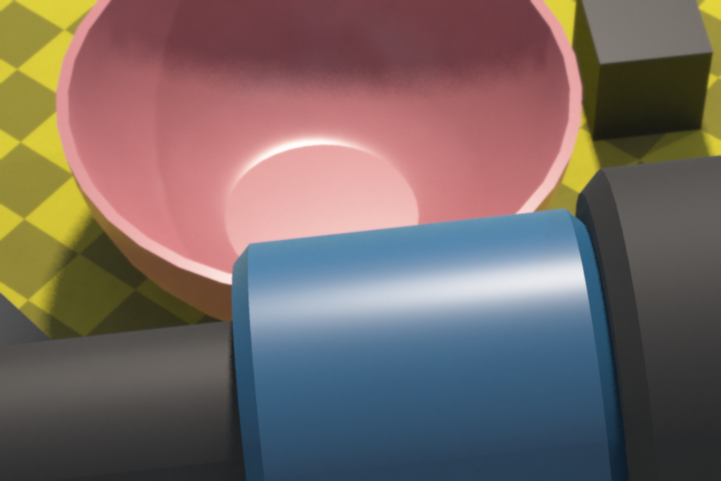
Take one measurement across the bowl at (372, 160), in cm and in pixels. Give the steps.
True size ≈ 12.4 cm
Endpoints: (67, 160), (568, 160)
Size in the image = 568 - 67 = 501 px
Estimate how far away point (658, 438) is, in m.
0.375
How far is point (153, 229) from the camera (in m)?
0.644
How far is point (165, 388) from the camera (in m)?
0.399
